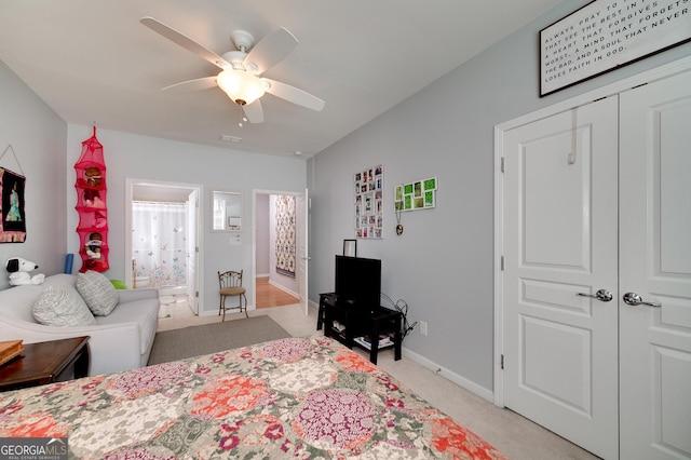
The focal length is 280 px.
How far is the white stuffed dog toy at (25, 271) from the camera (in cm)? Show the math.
Endpoints: (7, 274), (44, 275)
Real size ≈ 30.5 cm
Size in the image = sqrt((44 - 7)^2 + (275 - 274)^2) = 37 px
Distance = focal length * real size / size in the image = 280 * 30.5 / 37 = 230.8 cm
